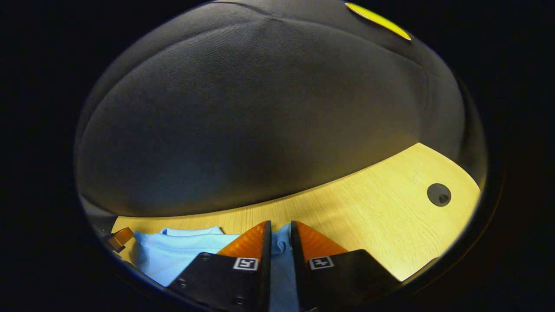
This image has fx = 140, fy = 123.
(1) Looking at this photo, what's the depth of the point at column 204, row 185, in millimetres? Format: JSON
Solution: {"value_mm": 156}
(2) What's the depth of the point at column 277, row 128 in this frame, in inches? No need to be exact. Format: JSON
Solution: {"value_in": 5}
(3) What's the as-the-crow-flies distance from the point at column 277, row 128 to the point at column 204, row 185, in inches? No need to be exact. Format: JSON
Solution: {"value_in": 5}
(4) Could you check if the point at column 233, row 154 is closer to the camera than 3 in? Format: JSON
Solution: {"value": false}
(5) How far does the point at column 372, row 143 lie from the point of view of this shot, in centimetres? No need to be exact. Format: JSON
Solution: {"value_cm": 17}
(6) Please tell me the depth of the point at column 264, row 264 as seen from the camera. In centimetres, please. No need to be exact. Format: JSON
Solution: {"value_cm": 6}
